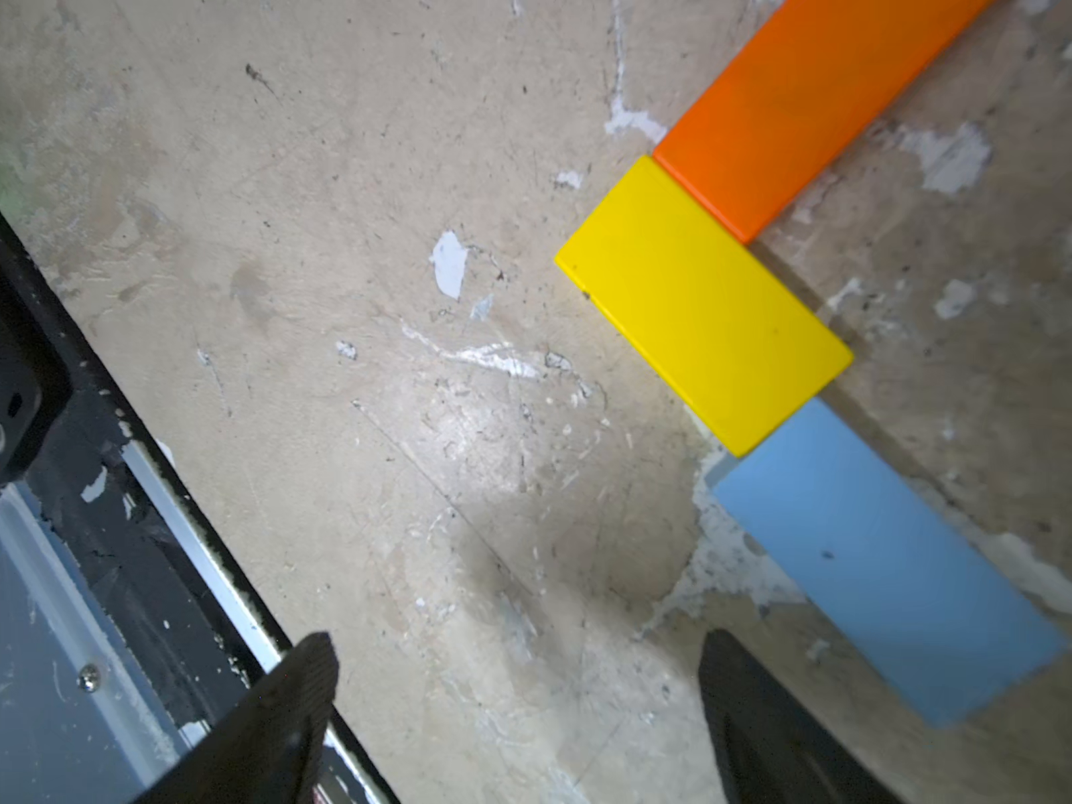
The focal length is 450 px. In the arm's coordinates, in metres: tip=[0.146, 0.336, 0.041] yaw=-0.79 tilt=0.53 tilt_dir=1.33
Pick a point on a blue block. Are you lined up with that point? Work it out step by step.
Blue block: pixel (882, 564)
Where the gripper would land: (550, 590)
Gap right in the picture ≈ 0.072 m
Gap up in the picture ≈ 0.020 m
Picture right, in the arm's axes = (cos(yaw), sin(yaw)) = (cos(-0.79), sin(-0.79)) = (0.704, -0.710)
Picture up, in the arm's axes = (-sin(yaw), cos(yaw)) = (0.710, 0.704)
Move = gap right × picture right + gap up × picture up = 0.072 × (0.704, -0.710) + 0.020 × (0.710, 0.704) = (0.065, -0.037) m
Target = tip + move = (0.146, 0.336) + (0.065, -0.037) = (0.211, 0.299) m
Length of the move = √(0.065² + (-0.037)²) = 0.075 m
Lined up (within 0.02 m)? 0.075 ≥ 0.02, so no
